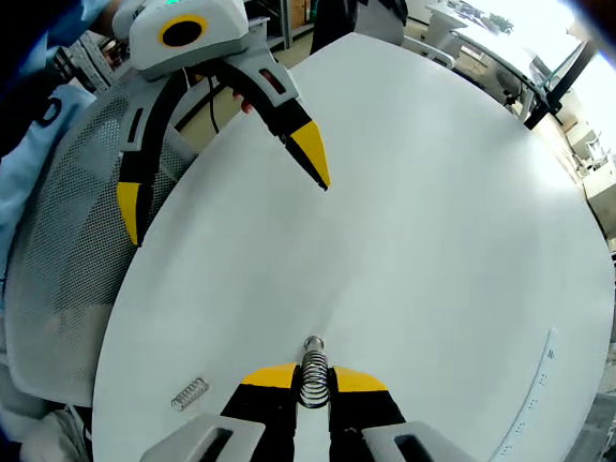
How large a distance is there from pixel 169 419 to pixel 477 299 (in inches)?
14.79

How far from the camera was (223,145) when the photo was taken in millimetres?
256

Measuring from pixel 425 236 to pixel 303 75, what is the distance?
298 mm

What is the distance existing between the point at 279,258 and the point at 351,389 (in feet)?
0.489

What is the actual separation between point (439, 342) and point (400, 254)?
102mm

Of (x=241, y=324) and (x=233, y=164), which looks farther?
(x=233, y=164)

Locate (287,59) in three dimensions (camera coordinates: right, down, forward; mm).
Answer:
(-154, -1322, 1374)

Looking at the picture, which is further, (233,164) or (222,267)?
(233,164)

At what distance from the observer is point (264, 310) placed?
19.6 centimetres

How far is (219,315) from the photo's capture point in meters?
0.193

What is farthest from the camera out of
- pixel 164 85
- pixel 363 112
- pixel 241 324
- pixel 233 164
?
pixel 363 112

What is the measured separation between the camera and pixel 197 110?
4.131ft

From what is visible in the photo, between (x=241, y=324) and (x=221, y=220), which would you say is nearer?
(x=241, y=324)

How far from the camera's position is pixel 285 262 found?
0.690 feet

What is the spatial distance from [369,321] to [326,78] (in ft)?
1.127

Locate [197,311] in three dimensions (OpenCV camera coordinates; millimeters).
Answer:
(-109, 76, 194)

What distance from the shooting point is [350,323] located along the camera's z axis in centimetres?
19.2

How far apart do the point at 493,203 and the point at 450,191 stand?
0.264ft

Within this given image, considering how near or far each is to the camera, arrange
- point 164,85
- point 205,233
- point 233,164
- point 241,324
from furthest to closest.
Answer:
point 233,164 → point 205,233 → point 241,324 → point 164,85

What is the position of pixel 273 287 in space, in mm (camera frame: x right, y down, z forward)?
(-32, 52, 203)

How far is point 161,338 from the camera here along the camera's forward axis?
0.183m

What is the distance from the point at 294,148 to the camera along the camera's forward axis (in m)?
0.152

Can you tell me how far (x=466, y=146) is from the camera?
0.267m
